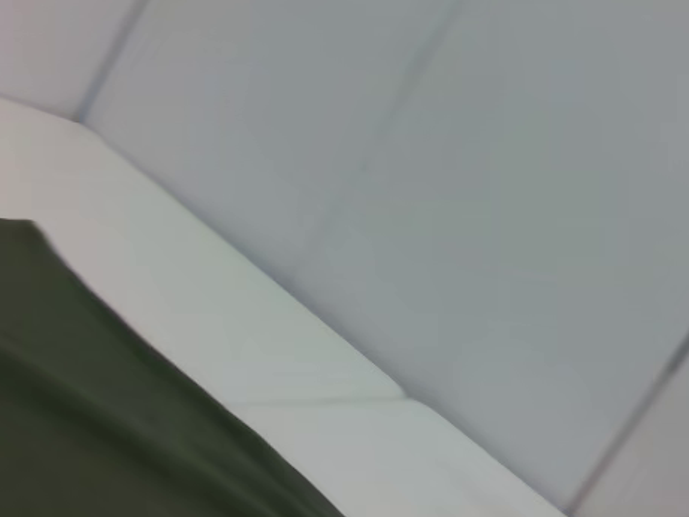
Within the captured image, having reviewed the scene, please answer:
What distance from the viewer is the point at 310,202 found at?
100.7cm

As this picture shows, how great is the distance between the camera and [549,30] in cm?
89.6

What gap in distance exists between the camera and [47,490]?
1.422ft

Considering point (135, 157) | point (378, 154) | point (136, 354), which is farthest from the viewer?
point (135, 157)

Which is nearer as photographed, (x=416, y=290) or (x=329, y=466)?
(x=329, y=466)

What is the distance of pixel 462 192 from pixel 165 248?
0.990 ft

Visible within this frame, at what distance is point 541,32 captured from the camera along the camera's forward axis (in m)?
0.899

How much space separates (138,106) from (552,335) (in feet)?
1.949

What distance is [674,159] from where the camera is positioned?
0.825 metres

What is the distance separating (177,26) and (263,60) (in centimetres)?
14.2

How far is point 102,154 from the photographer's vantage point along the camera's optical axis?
1.096 metres

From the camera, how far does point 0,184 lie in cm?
79.4

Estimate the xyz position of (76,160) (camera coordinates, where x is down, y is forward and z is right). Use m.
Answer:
(-0.107, 1.002, -0.292)

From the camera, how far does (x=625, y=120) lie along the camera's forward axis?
0.850 metres

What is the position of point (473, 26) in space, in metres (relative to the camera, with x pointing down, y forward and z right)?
(-0.240, 0.936, 0.132)

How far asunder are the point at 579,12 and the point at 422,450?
447 millimetres

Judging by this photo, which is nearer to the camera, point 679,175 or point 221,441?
point 221,441

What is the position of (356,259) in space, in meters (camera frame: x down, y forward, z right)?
(0.001, 0.971, 0.013)

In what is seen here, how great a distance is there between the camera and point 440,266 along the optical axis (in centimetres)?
92.4

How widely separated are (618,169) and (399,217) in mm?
226

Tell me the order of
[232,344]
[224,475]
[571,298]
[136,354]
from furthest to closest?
[571,298], [232,344], [136,354], [224,475]

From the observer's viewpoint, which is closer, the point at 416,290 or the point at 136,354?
the point at 136,354

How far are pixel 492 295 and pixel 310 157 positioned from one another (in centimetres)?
26.5
